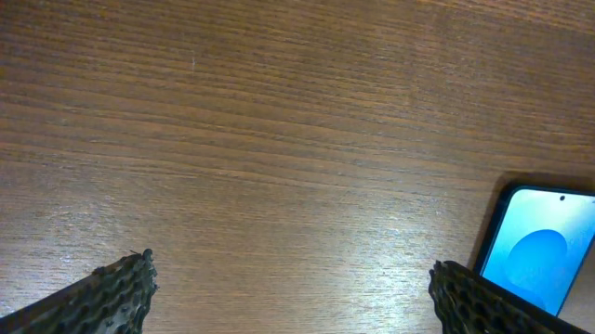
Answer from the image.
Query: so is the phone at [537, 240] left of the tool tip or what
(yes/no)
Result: No
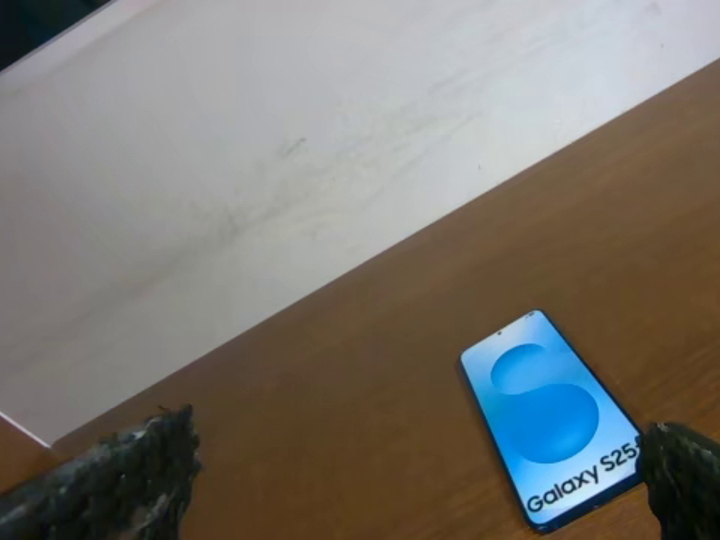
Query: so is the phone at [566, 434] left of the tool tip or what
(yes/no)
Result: No
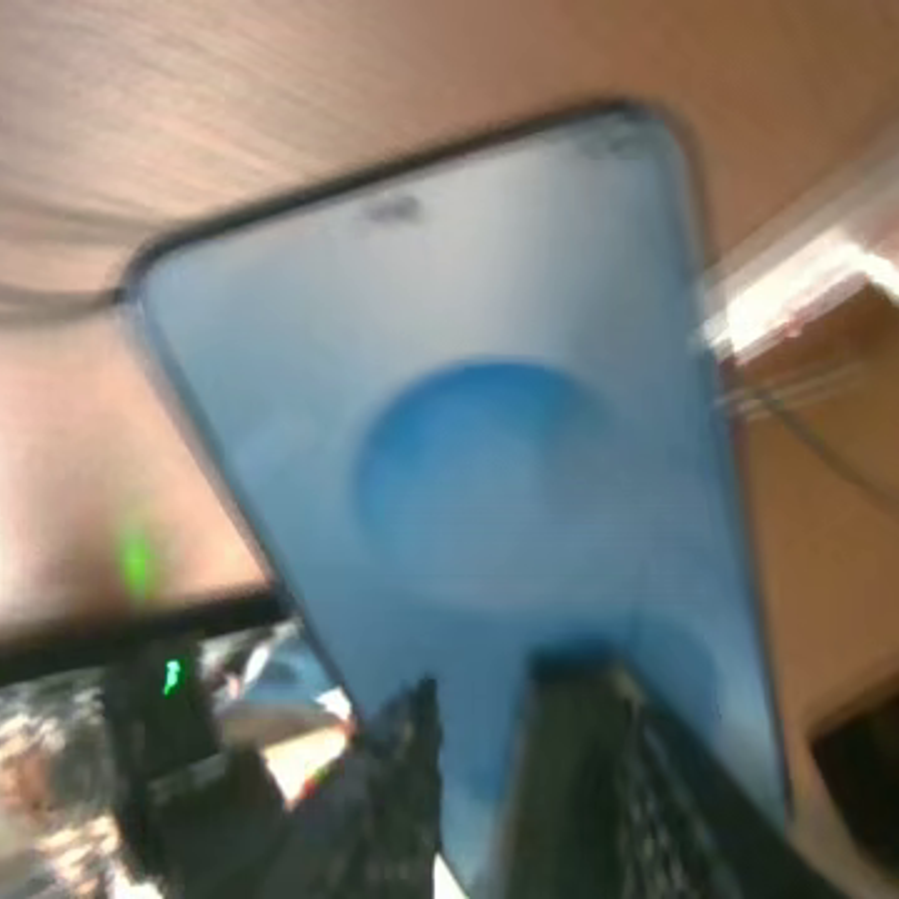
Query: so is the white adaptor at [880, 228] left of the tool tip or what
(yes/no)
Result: No
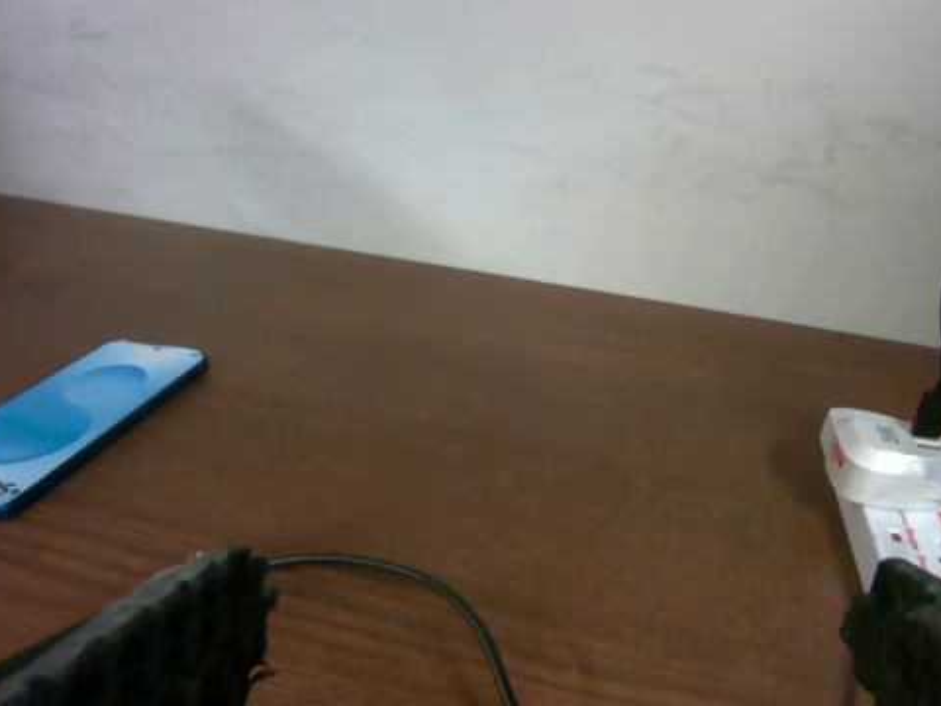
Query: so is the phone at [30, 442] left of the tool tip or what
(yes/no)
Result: Yes
